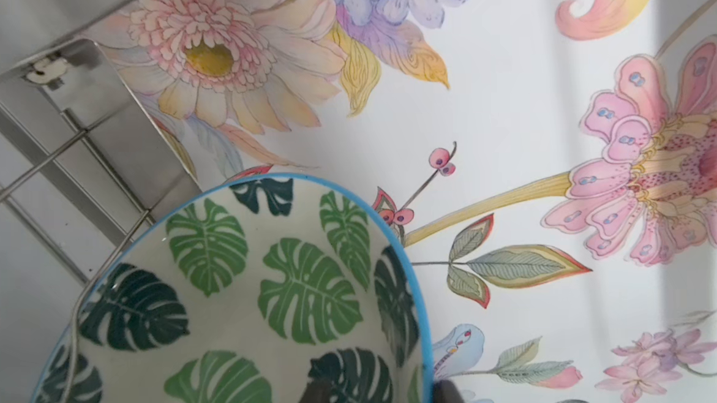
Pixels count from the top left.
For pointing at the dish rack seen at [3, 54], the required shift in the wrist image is up.
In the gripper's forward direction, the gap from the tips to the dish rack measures 0.063 m.
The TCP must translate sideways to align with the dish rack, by 0.110 m to the left.
